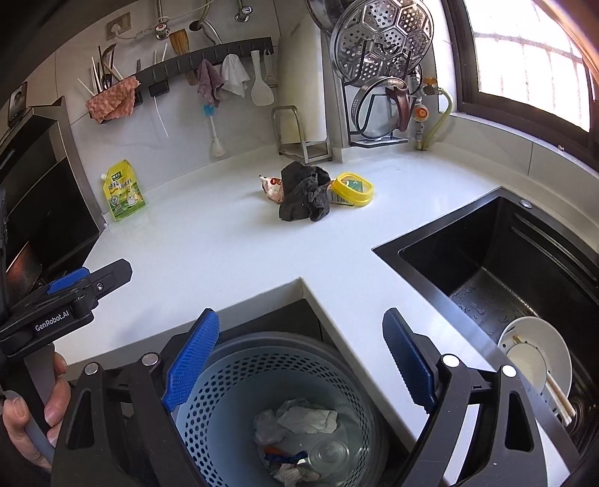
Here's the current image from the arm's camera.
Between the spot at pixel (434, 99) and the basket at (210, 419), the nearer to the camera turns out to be the basket at (210, 419).
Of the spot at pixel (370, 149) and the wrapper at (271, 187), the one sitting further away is the spot at pixel (370, 149).
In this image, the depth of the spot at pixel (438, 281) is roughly 36.8 cm.
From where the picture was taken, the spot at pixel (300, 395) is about 38.9 cm away.
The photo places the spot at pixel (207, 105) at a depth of 54.8 cm.
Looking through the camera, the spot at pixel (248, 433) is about 35.2 cm away.
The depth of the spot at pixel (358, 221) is 33.5 cm.
